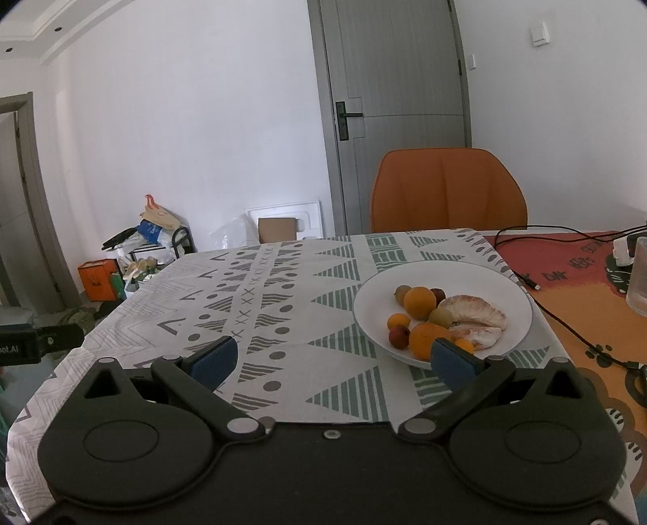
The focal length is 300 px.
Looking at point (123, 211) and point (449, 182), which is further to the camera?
point (123, 211)

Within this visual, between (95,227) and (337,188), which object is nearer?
(337,188)

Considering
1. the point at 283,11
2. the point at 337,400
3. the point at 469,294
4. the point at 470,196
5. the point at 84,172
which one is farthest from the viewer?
the point at 84,172

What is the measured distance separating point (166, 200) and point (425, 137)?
1735 millimetres

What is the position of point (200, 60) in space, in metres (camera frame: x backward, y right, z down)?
(-1.433, -0.839, -1.304)

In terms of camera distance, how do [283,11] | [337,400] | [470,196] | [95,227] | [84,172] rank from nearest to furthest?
[337,400], [470,196], [283,11], [84,172], [95,227]

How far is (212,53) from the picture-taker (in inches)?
55.68

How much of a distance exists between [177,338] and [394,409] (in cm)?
30.1

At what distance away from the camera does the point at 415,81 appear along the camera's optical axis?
146.4 centimetres

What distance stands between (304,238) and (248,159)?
607mm

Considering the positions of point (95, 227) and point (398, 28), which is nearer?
point (398, 28)

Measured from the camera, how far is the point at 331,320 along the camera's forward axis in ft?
1.238

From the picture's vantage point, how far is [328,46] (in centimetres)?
139.7

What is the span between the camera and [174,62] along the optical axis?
142.4 centimetres

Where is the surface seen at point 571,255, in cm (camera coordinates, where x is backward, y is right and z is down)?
(-45.1, 46.1, -2.3)

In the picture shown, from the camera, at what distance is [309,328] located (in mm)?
367

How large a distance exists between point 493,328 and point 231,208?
6.000ft

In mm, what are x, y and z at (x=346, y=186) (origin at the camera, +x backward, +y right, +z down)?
(-1756, 78, -484)

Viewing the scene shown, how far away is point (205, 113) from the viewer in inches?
62.53

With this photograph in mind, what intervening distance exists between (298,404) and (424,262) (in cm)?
25.8

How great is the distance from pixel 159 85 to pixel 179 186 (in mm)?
748

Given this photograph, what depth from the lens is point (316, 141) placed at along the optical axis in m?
1.656

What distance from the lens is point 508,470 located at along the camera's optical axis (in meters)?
0.038
